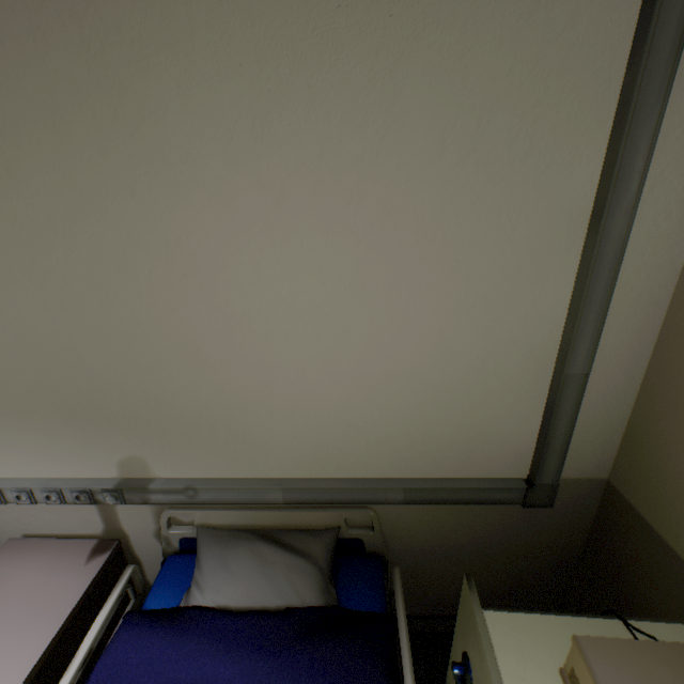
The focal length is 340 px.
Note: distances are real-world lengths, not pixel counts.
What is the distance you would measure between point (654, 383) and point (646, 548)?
0.61 m

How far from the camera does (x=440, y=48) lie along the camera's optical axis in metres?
0.90

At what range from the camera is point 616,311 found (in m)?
1.16

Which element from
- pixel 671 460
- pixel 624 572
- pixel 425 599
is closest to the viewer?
pixel 671 460

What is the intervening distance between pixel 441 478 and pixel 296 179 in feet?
4.15

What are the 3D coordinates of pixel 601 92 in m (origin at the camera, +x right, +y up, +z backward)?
(0.70, 0.68, -0.93)

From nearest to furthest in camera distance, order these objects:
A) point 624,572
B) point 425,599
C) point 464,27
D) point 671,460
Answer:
point 464,27 → point 671,460 → point 624,572 → point 425,599

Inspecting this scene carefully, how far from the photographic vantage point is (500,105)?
0.94m

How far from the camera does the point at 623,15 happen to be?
0.87 metres

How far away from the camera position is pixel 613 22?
873mm

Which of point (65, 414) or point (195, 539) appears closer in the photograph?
point (65, 414)

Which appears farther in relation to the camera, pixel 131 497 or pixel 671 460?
pixel 131 497

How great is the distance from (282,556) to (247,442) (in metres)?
0.45

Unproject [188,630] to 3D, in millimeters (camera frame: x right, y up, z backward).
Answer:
(-526, -987, -1172)

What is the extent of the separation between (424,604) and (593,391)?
4.42ft

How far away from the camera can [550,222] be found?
1.05 m

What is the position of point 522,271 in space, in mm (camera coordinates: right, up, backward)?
(585, 227, -1110)

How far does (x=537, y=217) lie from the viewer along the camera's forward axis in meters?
1.05

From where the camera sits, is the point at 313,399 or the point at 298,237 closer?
the point at 298,237

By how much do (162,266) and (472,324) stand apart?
1.06 metres

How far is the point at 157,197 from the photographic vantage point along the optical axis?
104 cm

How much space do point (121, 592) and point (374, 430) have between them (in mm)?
1126

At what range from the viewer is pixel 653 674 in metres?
0.58
